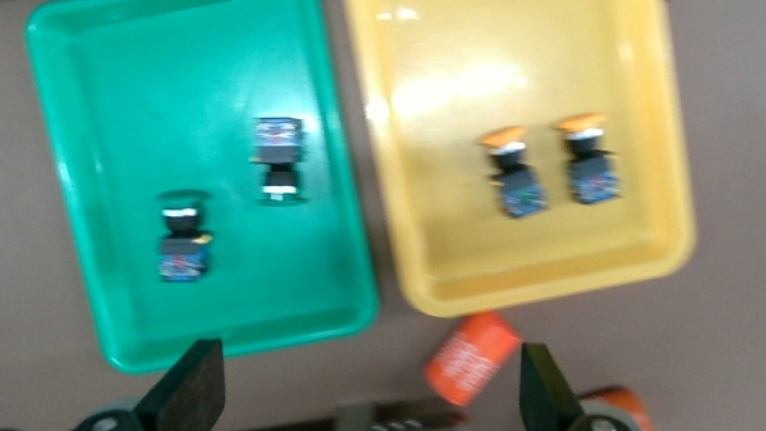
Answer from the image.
Question: Lining up with the green tray at (94,117) — what's the left/right and up/down move for the gripper? Report lengths in centimeters. Reply in plain English.
Answer: Go 27.6 centimeters left and 7.4 centimeters up.

Question: What lateral correction lines the TCP up with the yellow tray at (643,12)? Report lengths in centimeters. Reply in plain English.
Answer: About 21.8 centimeters right, I think.

Question: Where does the yellow tray at (643,12) lie vertically with respect to the gripper's line of approach, according to the wrist camera? Report lengths in centimeters. Reply in plain English.
Answer: Go 16.5 centimeters up.

Question: How far is the green tray at (94,117) from me, looking through this camera? Report lengths in centimeters. Reply in plain English.
Answer: It's about 46.2 centimeters away.

Question: What's the distance from my viewpoint to the yellow tray at (643,12)? Report lengths in centimeters. Reply in plain English.
Answer: It's 44.2 centimeters away.

